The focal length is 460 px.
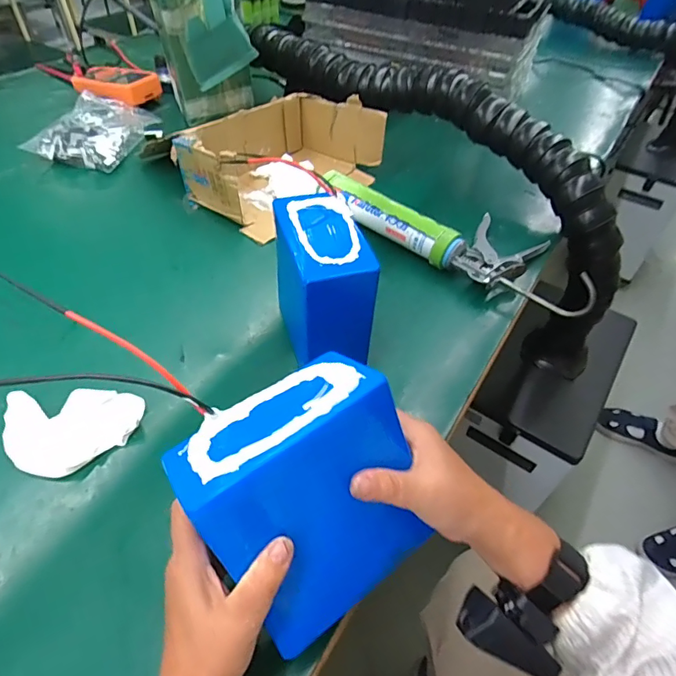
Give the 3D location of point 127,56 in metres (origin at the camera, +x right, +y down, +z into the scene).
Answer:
(-0.499, -0.669, 1.099)

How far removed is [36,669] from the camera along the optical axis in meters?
0.327

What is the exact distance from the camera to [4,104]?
93.5cm

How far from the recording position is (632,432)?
1.316 m

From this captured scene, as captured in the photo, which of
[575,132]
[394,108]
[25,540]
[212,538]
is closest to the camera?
[212,538]

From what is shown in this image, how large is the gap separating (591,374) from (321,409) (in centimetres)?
76.4

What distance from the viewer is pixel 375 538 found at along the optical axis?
1.016ft

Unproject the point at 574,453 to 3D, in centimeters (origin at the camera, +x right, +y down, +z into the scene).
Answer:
(40.0, 19.5, 78.3)

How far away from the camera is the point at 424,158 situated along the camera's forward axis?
966 mm

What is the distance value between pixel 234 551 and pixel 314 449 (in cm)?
7.2

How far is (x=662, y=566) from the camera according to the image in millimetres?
1098

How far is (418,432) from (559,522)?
1.122 m

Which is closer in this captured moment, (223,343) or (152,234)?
(223,343)

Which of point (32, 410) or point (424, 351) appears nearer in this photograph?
point (32, 410)

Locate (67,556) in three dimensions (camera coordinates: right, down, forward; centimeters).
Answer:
(-22.0, 17.8, 37.7)

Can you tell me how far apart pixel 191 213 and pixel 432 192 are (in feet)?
1.724

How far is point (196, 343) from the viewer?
21.40 inches

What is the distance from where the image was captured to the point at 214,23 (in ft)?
2.373

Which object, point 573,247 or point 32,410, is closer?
point 32,410

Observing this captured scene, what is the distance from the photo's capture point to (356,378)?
0.299 metres

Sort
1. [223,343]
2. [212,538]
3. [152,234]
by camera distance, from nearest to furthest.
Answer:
[212,538]
[223,343]
[152,234]

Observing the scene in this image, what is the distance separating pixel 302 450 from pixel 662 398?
1.348 m

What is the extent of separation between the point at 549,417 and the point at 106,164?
2.916ft
